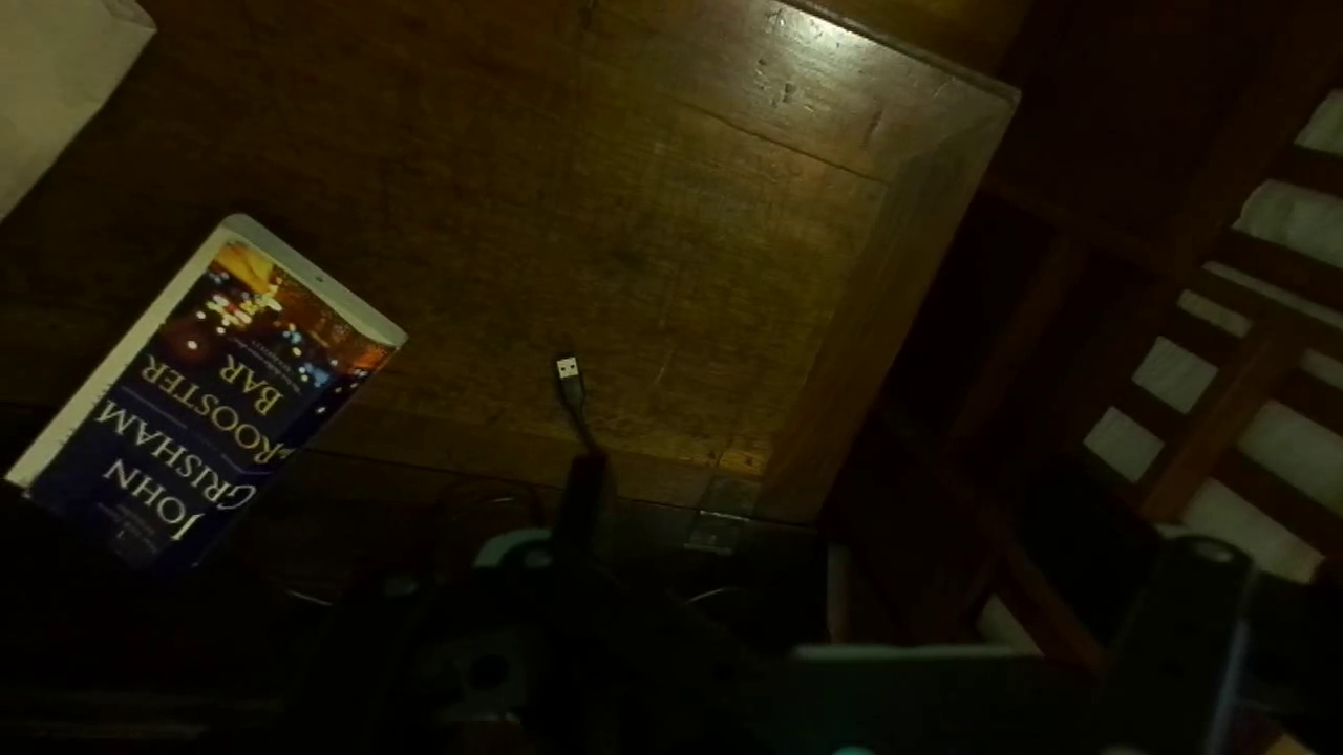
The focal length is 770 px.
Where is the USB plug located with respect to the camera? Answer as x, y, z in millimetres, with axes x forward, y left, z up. 488, 68, 8
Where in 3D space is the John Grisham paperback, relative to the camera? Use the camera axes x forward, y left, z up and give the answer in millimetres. 412, 250, -14
